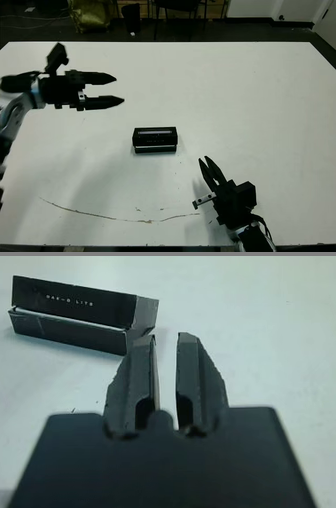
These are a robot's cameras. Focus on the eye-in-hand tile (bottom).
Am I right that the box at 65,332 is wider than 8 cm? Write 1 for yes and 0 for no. 0
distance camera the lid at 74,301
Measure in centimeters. 21.6 cm
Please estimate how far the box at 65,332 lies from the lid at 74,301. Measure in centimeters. 2.7 cm
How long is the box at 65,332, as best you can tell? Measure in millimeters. 124 mm
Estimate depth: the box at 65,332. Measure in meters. 0.220 m
